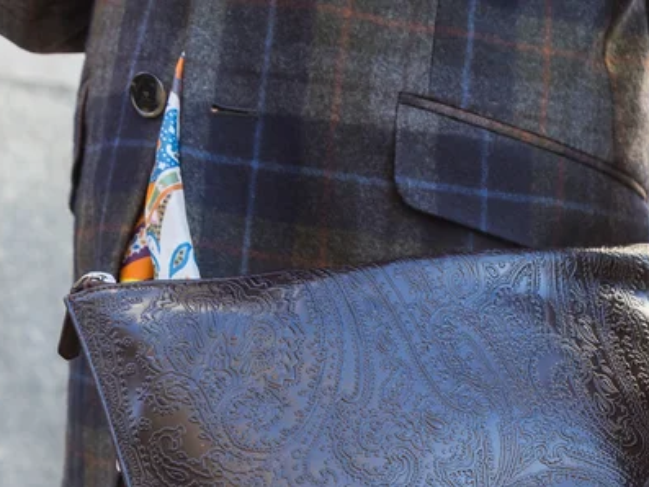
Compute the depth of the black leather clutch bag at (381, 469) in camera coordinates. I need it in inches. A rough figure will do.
34 in
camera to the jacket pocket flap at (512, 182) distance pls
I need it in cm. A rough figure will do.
100 cm
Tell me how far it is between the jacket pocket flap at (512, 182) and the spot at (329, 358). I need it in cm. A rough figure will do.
18 cm
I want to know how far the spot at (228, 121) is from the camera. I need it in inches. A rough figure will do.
39 in
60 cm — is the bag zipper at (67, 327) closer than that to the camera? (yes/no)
no
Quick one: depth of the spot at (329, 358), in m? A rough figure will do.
0.89 m
